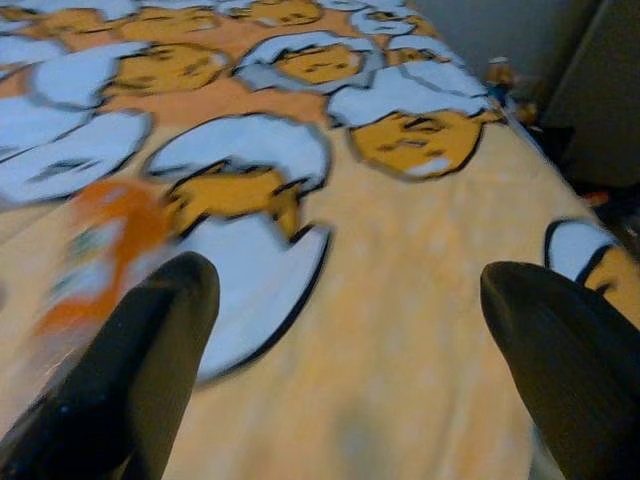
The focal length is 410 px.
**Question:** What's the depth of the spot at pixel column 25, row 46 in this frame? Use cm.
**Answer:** 46.5 cm

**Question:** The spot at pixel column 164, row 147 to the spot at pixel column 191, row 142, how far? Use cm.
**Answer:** 2.1 cm

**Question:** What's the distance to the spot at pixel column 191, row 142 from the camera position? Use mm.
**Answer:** 324 mm

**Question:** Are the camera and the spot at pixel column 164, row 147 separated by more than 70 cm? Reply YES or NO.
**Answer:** NO

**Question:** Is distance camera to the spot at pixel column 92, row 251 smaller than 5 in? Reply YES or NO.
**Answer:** NO

